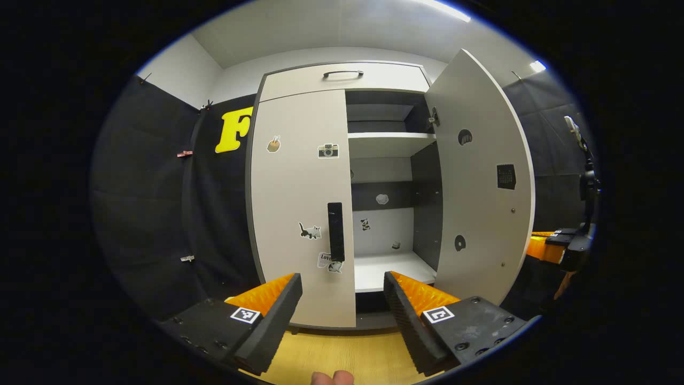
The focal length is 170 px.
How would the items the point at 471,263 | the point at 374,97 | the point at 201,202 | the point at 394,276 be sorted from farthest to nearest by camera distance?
the point at 201,202
the point at 374,97
the point at 471,263
the point at 394,276

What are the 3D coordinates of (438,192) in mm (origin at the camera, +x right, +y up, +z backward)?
(276, 10, -429)

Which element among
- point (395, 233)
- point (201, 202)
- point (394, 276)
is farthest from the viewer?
point (201, 202)

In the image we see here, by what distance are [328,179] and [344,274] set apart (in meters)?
0.265

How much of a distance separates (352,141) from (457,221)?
347 mm

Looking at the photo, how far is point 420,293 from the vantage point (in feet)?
0.303

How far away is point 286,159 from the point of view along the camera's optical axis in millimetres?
391

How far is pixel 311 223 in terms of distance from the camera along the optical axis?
0.389 m

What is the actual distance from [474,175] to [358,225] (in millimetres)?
509

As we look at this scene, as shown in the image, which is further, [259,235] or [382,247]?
[382,247]

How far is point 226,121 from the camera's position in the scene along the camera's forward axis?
0.791 metres

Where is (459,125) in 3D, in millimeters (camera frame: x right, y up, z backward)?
(239, 160, -257)

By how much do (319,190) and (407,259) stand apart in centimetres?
46.1

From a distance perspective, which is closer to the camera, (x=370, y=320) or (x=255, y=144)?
(x=255, y=144)

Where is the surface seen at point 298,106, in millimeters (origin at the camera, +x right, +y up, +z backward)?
(-114, 272, -392)

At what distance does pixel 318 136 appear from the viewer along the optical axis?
38.7 centimetres

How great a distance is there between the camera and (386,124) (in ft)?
2.197

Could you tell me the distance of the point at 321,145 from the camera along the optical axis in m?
0.386

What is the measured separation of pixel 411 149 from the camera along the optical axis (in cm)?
54.0

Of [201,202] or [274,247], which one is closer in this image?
[274,247]

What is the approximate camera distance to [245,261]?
0.788m

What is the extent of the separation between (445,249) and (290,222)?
0.395 metres

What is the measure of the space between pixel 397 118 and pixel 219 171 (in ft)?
3.144
